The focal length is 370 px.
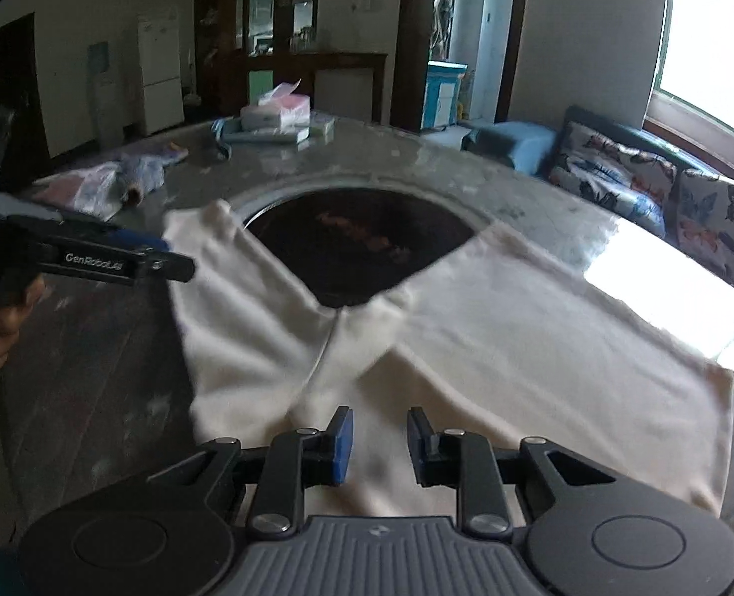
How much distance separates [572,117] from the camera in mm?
1548

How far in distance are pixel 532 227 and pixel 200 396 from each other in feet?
1.196

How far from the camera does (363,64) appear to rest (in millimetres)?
2218

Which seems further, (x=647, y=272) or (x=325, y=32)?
(x=325, y=32)

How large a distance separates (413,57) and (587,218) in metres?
2.346

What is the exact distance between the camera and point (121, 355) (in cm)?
21.1

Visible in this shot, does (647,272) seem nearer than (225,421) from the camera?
No

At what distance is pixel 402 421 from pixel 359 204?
27.7 cm

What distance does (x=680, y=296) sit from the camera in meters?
0.305

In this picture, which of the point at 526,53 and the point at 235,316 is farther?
the point at 526,53

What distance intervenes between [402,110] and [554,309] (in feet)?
8.477

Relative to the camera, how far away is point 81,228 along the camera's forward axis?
0.676 feet

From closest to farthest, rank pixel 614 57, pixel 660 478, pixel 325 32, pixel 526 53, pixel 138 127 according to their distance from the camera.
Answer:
pixel 660 478 → pixel 614 57 → pixel 526 53 → pixel 325 32 → pixel 138 127

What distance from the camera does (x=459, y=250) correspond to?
0.312m

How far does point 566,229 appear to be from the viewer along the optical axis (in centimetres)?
38.8

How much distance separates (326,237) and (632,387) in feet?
0.927

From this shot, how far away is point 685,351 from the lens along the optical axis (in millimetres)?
230

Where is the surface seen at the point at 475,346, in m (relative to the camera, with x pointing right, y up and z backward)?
(0.069, -0.030, -0.226)

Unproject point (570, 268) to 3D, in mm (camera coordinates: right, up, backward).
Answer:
(187, 31, -304)

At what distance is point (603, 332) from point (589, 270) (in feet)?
0.351

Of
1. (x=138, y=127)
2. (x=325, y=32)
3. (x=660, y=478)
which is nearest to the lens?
(x=660, y=478)

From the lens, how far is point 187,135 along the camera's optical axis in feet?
2.125

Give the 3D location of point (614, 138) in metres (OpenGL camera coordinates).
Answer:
(1.227, 0.838, -1.427)
